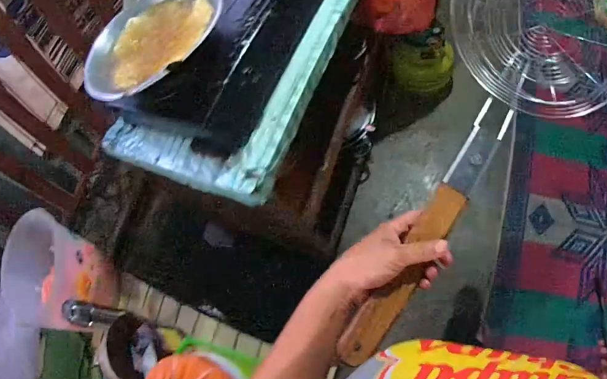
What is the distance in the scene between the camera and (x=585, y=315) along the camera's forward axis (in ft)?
3.057

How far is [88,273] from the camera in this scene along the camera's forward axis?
0.876 metres

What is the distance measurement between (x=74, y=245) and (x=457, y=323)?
3.844 feet

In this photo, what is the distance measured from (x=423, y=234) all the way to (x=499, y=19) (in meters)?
0.302

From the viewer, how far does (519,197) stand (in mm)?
1212

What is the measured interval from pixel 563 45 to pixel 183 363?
0.758m

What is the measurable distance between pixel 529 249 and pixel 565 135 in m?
0.524

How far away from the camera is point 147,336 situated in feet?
2.540

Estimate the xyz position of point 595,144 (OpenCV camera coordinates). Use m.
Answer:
(1.164, -0.167, 1.181)

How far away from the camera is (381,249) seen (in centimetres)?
34.9

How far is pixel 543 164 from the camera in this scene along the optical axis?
122.4 centimetres

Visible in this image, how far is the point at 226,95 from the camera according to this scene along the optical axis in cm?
73.0

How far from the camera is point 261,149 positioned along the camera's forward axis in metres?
0.724

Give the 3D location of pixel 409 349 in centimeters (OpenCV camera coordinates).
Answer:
(8.6, 14.2, 30.1)

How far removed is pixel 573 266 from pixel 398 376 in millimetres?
1161

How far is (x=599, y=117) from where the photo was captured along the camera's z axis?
121.6 cm

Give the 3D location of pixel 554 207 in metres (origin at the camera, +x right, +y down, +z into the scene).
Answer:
(0.895, 0.082, 1.144)
